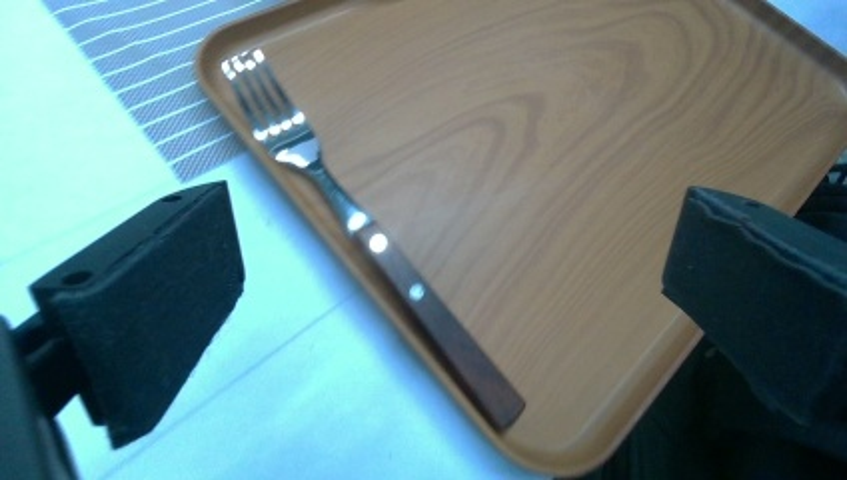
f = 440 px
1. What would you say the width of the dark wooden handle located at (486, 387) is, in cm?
Close to 1.4 cm.
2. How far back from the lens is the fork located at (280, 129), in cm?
I'd estimate 20.9 cm.
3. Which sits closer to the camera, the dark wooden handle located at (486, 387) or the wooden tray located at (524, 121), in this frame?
That's the dark wooden handle.
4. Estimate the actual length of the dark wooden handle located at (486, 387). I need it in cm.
It's about 10.1 cm long.
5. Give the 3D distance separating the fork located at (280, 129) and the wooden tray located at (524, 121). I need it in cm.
About 12.9 cm.
